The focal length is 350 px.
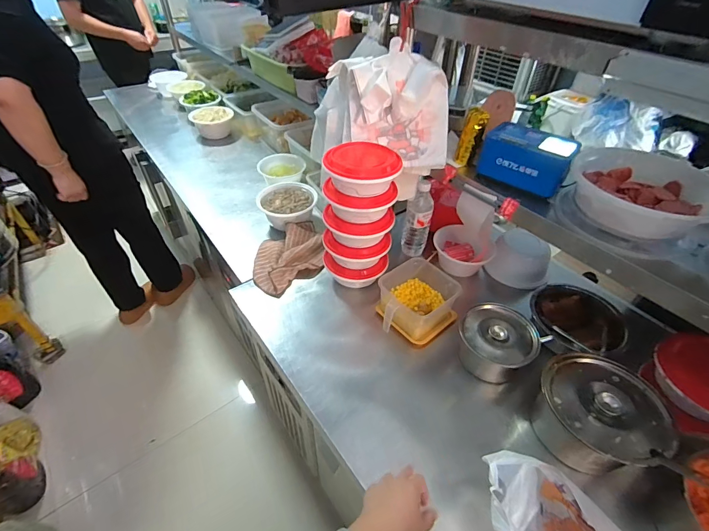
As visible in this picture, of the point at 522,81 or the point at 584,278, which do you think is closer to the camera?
the point at 584,278

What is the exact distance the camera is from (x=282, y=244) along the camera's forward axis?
104.3cm

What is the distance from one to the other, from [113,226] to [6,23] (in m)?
0.897

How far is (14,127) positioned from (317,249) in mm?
943

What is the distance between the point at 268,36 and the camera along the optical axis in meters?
1.384

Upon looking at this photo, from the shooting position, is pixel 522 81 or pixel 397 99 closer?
pixel 397 99

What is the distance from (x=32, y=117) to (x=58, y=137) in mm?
82

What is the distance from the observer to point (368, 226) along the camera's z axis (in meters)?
0.830

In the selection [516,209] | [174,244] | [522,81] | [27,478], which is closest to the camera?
[516,209]

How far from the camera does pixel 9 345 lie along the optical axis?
1.575m

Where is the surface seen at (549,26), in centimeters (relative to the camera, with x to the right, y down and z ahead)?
(31.9, -39.0, 57.9)

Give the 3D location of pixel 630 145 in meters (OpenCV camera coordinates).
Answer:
(1.606, -0.701, 2.068)

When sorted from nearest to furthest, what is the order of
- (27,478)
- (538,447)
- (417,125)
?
1. (538,447)
2. (417,125)
3. (27,478)

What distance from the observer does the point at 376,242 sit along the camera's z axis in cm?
87.4

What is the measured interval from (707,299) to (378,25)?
80.4 centimetres

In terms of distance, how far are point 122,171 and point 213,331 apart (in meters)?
0.893

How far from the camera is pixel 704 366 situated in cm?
63.0

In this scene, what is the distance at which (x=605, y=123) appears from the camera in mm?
2037

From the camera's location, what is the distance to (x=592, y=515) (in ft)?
1.546

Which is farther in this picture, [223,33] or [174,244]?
[174,244]

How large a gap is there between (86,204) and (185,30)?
127.0cm

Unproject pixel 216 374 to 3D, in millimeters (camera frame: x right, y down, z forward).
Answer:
(-651, 515, 1675)

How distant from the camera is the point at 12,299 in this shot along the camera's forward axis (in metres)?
1.537
